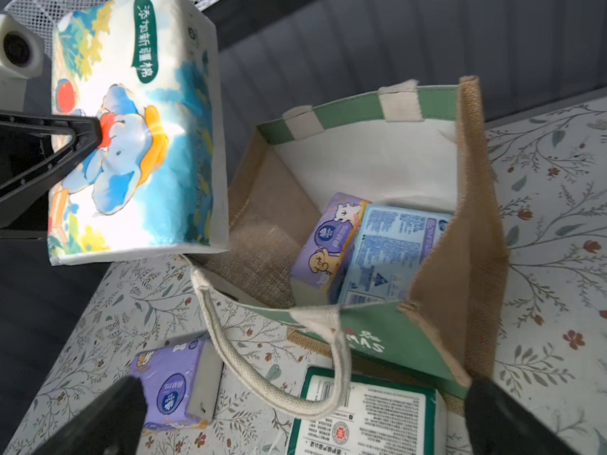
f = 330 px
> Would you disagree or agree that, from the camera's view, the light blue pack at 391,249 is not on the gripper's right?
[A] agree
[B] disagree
B
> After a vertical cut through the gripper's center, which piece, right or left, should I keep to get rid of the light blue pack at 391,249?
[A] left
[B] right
A
